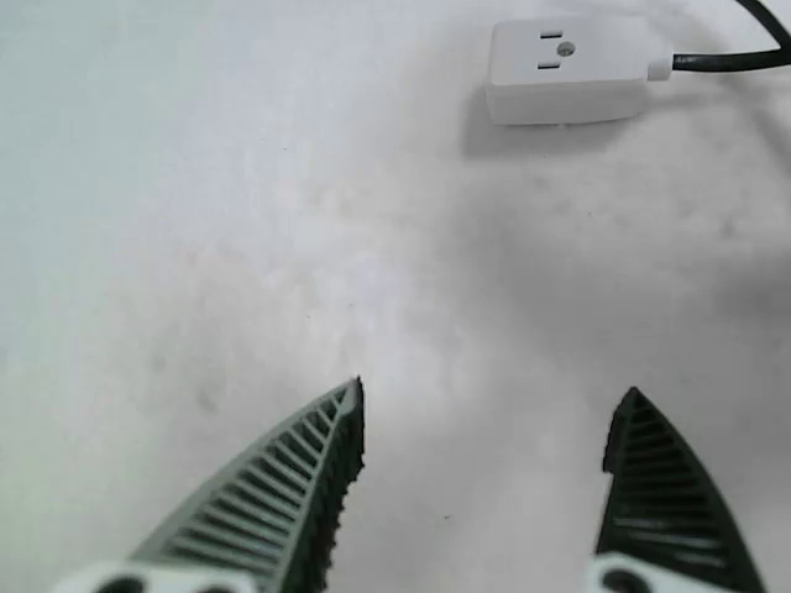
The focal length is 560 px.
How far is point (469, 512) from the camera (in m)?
0.160
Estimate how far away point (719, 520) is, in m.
0.084
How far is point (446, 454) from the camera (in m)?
0.167
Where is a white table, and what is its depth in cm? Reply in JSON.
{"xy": [184, 184], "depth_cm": 23.7}
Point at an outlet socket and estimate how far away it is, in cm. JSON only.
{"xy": [569, 69], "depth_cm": 17.5}
